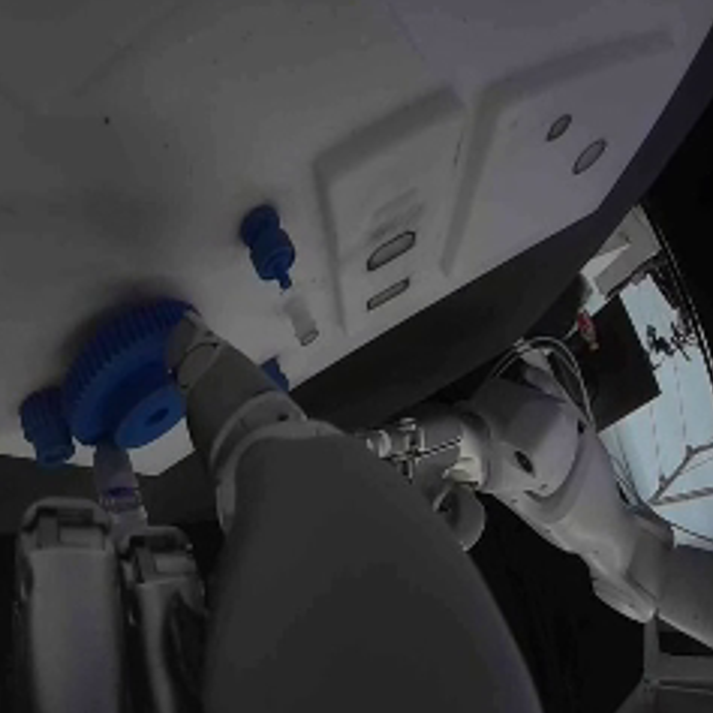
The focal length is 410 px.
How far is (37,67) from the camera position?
2.24 inches

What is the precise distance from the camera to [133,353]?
13.3cm

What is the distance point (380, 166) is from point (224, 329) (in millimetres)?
94

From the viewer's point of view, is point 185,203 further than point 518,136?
No

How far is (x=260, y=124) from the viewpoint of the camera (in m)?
0.109

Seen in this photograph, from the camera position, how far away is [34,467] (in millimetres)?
173

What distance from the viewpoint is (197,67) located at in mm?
83

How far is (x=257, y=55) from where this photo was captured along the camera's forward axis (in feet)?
0.294

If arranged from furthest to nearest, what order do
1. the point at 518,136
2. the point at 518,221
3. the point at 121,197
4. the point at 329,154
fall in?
the point at 518,221, the point at 518,136, the point at 329,154, the point at 121,197

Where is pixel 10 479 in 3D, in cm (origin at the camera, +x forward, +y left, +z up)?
(16.4, 19.0, -4.7)

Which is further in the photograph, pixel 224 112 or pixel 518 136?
pixel 518 136

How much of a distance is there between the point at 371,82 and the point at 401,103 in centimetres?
1.7

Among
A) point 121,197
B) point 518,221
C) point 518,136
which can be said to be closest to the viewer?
point 121,197

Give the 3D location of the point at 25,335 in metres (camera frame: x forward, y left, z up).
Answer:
(0.108, 0.110, 0.012)

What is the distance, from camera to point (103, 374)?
128 millimetres

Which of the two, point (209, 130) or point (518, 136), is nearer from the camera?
point (209, 130)

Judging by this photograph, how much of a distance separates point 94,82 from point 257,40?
37 millimetres

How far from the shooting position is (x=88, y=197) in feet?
0.295

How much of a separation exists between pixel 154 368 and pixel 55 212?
0.229 ft

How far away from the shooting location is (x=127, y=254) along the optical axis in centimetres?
11.6

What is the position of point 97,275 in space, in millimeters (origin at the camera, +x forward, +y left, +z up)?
(114, 80, 25)

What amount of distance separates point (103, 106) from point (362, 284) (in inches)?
5.77
